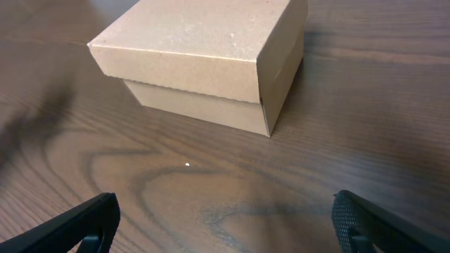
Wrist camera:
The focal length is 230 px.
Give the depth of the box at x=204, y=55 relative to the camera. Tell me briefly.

Roughly 18 cm.

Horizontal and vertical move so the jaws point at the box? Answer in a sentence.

Shift 2 cm left and 5 cm up.

